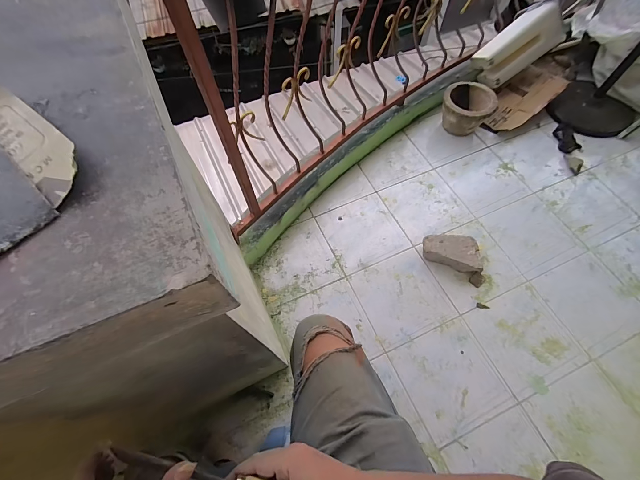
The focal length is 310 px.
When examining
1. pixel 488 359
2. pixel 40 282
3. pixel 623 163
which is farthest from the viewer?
pixel 623 163

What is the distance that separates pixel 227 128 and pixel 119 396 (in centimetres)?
59.1

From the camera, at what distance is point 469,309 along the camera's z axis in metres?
1.080

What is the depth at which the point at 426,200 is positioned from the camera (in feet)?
4.265

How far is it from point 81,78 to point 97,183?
0.129m

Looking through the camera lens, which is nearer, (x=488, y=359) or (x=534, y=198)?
(x=488, y=359)

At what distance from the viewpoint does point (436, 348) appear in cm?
103.2

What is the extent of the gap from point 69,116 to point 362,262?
1.012 meters

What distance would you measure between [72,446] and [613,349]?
1.515 m

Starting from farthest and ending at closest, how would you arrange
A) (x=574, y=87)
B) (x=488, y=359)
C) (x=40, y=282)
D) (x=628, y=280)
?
(x=574, y=87) > (x=628, y=280) > (x=488, y=359) > (x=40, y=282)

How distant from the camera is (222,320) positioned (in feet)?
1.351

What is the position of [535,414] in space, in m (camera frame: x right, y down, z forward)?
(0.669, 0.543, 0.957)

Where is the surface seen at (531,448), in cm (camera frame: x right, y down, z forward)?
(62.9, 61.9, 91.3)

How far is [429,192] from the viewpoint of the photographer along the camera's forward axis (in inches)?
52.11

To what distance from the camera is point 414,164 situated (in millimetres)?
1417

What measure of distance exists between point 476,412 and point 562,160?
1159mm

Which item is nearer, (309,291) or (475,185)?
(309,291)

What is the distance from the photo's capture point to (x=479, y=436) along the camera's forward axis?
0.926m

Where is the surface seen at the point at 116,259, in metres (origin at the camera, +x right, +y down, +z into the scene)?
(-0.123, 0.012, 0.187)

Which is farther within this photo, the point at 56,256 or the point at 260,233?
the point at 260,233

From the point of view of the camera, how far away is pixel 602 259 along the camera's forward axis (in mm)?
1180

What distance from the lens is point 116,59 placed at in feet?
0.925

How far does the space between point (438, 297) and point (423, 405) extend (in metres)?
0.356
